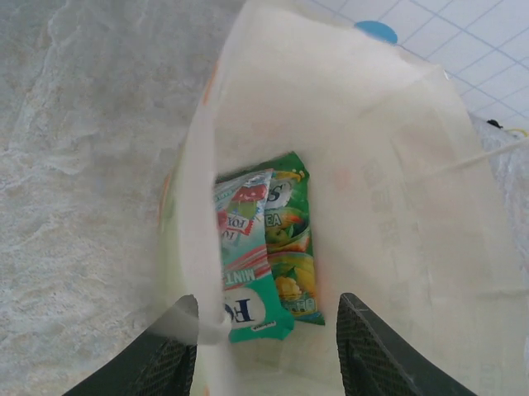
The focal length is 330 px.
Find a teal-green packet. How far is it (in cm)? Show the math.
Location: (249, 273)
Opposite edges: (239, 177), (263, 337)
Apparent size = √((263 − 239)² + (337 − 177)²) = 162 px
Actual size ≈ 14.6 cm
Distance from the camera = focal length × actual size ÷ apparent size = 330 × 14.6 ÷ 162 = 29.7 cm
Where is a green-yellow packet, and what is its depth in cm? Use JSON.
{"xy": [293, 248], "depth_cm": 30.1}
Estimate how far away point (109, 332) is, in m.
0.309
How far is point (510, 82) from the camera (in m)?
0.614
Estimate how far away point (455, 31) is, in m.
0.530
